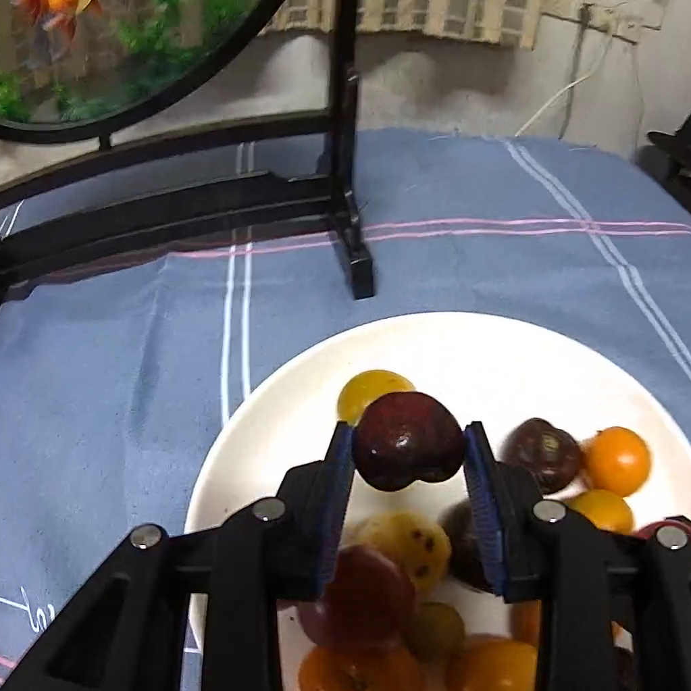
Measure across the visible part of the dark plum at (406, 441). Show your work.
True size ≈ 2.6 cm
Endpoints: (397, 392), (415, 482)
Size in pixels = sqrt((415 - 397)^2 + (482 - 392)^2) = 92 px
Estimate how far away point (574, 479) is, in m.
0.18
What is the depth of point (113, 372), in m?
0.21
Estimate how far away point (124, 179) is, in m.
0.35
